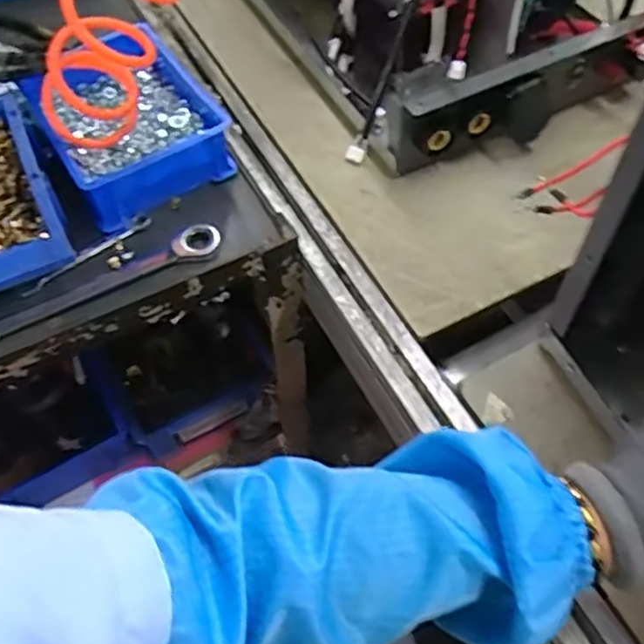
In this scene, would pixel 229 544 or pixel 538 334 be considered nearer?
pixel 229 544

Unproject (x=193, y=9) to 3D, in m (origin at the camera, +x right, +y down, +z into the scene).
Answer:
(-0.176, -0.426, 0.883)

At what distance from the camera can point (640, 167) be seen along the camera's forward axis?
0.364 metres

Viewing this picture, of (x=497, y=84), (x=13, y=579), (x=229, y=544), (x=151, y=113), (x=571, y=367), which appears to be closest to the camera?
(x=13, y=579)

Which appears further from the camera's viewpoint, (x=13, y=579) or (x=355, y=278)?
(x=355, y=278)

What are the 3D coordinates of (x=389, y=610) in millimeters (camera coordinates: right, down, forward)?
(33, 139, 331)

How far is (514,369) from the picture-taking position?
21.19 inches

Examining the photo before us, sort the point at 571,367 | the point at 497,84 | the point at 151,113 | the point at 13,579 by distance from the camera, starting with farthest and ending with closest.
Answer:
the point at 151,113 → the point at 497,84 → the point at 571,367 → the point at 13,579

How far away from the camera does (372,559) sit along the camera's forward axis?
32.9cm

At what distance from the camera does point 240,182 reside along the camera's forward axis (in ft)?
2.107

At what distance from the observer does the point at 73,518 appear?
28.0 cm

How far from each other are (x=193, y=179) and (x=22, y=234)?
0.517 feet

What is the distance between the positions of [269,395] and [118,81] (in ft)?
1.437

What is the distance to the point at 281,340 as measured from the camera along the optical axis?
2.362 feet

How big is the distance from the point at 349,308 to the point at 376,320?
0.025 meters

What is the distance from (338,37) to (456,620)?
58.6 centimetres

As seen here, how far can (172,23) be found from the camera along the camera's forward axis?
0.795 m

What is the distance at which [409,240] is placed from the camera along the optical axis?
1.971 ft

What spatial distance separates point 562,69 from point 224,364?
59.3 cm

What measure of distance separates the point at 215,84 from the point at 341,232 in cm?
29.7

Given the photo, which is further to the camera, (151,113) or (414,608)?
(151,113)

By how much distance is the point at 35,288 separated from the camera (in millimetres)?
570

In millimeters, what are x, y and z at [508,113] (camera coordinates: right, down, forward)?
(173, -193, 609)
